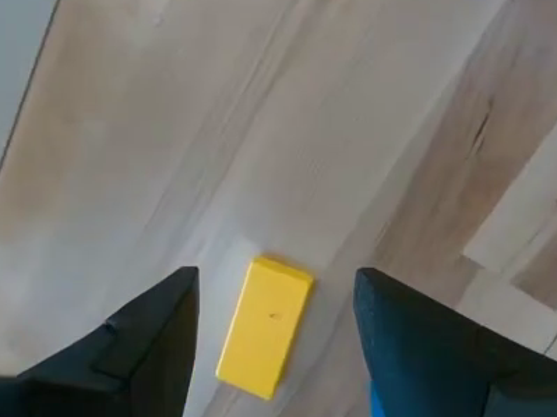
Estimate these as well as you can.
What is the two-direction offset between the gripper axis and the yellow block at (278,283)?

right by 5mm, down by 45mm

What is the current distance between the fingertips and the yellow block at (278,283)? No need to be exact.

about 96mm

